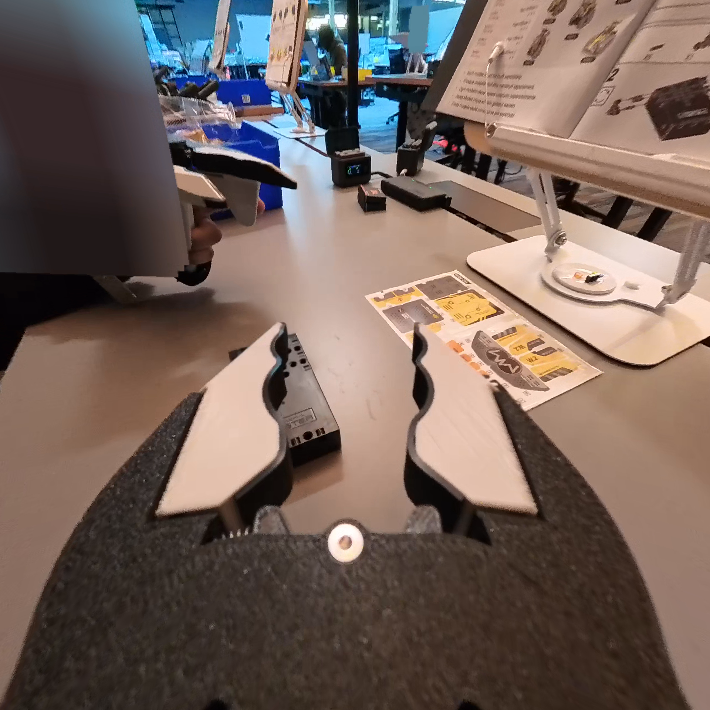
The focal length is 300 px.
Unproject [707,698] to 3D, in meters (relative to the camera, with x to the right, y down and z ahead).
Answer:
(0.147, 0.143, 0.124)

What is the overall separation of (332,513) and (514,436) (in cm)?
13.5

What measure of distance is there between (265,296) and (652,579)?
0.365 m

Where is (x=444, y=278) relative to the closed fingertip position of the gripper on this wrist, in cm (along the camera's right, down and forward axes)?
(10.9, -7.8, 20.9)

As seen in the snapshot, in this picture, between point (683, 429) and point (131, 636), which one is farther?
point (683, 429)

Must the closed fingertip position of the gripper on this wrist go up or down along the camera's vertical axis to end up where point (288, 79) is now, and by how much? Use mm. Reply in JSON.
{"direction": "up", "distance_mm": 921}

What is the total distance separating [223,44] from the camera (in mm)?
1689

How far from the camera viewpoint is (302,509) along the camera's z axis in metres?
0.179

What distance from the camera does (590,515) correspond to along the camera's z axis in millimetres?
60

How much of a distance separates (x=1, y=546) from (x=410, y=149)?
30.89 inches

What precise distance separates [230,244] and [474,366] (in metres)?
0.379

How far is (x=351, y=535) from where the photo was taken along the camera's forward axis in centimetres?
5.4

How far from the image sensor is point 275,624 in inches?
1.69

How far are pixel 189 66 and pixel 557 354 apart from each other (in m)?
5.563

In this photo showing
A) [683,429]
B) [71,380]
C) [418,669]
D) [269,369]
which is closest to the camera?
[418,669]

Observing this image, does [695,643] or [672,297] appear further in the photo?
[672,297]

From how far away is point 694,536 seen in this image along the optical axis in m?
0.165

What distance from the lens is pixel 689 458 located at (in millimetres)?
197

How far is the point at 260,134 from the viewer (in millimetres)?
523

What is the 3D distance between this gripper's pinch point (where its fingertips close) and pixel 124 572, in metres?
0.120

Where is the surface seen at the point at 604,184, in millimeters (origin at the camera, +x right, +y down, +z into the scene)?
(185, -126, 220)

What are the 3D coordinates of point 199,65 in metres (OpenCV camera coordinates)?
(-1.940, -3.624, 3.726)

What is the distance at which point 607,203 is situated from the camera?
2353 millimetres

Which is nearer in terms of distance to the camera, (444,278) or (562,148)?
(562,148)

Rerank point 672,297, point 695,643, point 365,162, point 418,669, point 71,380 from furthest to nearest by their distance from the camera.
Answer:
point 365,162 → point 672,297 → point 71,380 → point 695,643 → point 418,669

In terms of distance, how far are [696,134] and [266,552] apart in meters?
0.303

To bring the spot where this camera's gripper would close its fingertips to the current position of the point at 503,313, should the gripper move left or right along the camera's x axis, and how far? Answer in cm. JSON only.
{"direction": "right", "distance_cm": 15.6}
